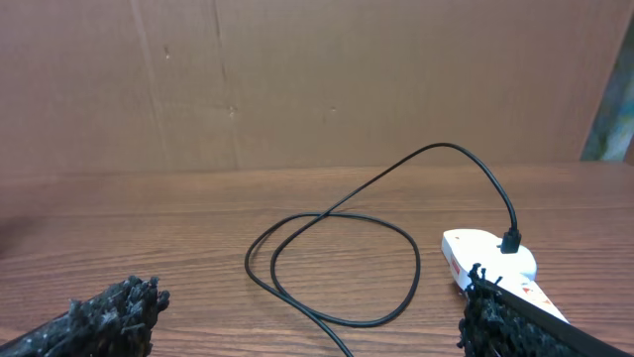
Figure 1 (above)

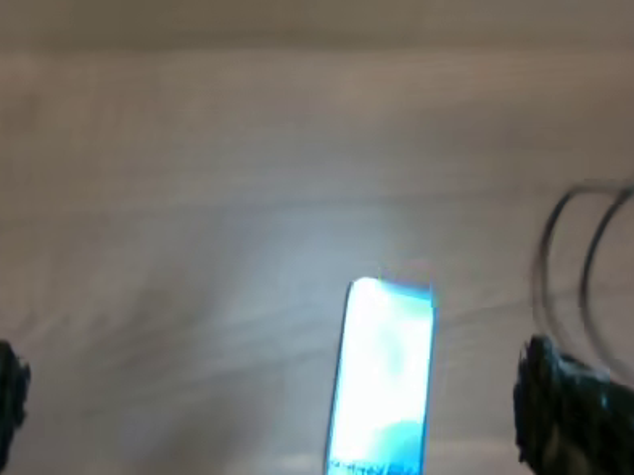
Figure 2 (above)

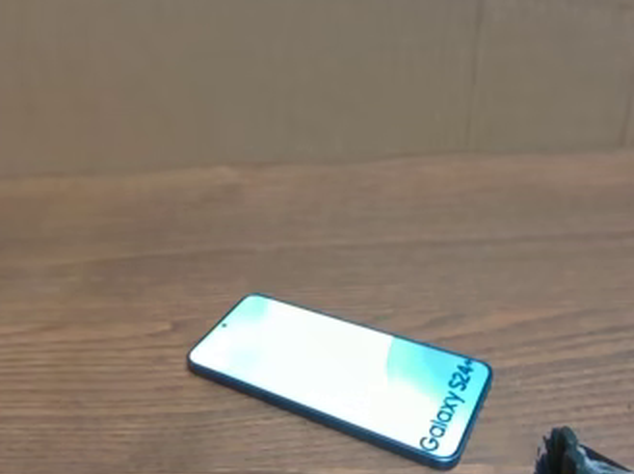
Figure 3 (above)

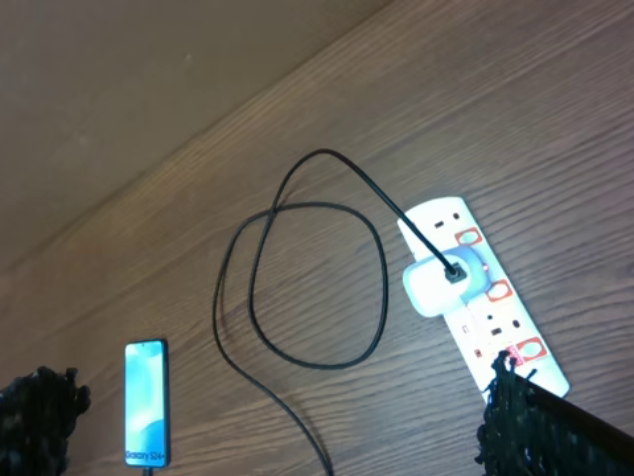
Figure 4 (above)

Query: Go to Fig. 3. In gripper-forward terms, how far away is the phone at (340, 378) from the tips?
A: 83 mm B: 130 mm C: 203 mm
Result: C
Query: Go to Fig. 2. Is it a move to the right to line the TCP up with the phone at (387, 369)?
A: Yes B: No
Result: A
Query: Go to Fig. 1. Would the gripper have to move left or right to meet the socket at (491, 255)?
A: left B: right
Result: B
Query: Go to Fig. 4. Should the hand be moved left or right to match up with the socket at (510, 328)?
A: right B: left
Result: A
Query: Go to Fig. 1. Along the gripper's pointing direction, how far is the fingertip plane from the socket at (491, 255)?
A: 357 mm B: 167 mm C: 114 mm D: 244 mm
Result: B
